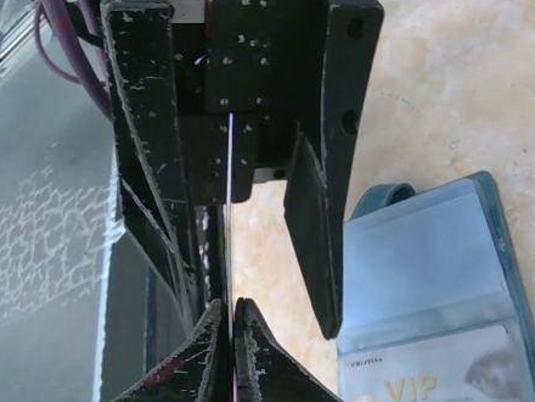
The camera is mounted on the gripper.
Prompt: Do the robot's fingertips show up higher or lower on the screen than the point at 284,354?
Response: Higher.

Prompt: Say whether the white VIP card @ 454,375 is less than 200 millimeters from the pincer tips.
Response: Yes.

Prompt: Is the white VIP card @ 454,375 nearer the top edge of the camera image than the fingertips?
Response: No.

